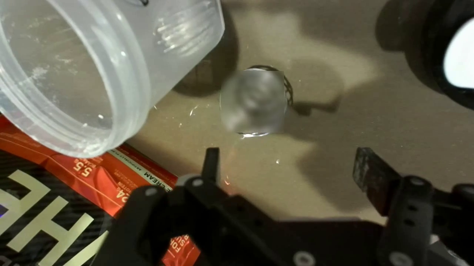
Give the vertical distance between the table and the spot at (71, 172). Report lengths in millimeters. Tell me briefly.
Its height is 77 millimeters.
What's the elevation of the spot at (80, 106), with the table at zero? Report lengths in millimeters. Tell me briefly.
Its height is 104 millimeters.
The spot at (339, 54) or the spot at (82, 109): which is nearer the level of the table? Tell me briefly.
It's the spot at (339, 54).
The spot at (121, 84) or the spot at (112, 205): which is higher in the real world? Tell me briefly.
It's the spot at (121, 84).
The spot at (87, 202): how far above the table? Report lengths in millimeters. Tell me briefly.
Its height is 90 millimeters.
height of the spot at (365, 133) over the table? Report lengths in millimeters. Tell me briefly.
It's 0 millimeters up.
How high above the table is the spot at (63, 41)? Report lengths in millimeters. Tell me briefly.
It's 87 millimeters up.
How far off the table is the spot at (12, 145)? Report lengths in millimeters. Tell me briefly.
It's 85 millimeters up.
